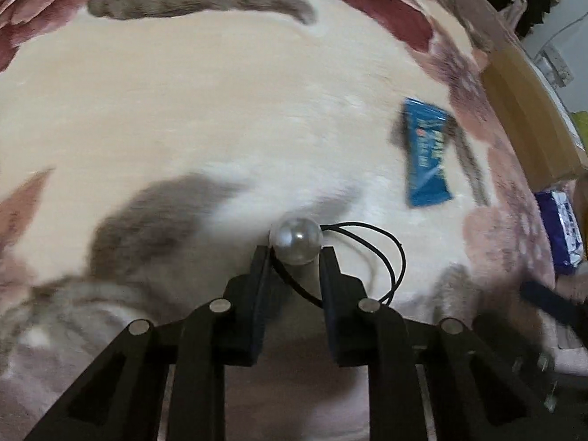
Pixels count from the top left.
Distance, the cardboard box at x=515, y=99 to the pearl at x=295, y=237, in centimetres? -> 31.2 cm.
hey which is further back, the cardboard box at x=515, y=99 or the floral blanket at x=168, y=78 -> The cardboard box.
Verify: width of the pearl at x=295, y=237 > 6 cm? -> No.
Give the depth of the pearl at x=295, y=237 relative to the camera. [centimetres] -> 12.6 cm.
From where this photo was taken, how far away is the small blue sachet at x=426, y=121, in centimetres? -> 18.1 cm.
